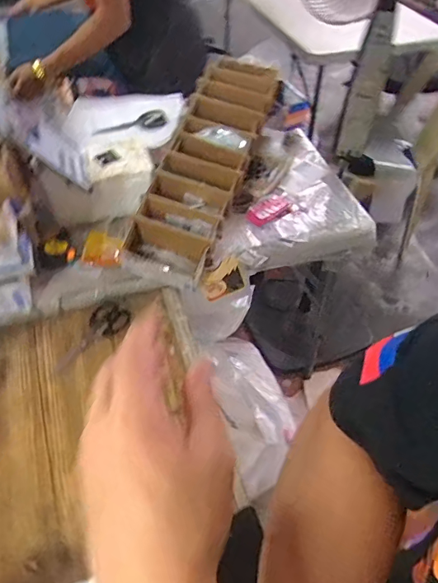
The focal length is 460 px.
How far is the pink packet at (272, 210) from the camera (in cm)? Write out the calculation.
Endpoints: (246, 219), (290, 200)
Physical size ≈ 10.9 cm
Apparent size = √((290 - 246)² + (219 - 200)²) = 48 px
Depth = focal length × physical size / apparent size = 460 × 10.9 / 48 = 104.5 cm
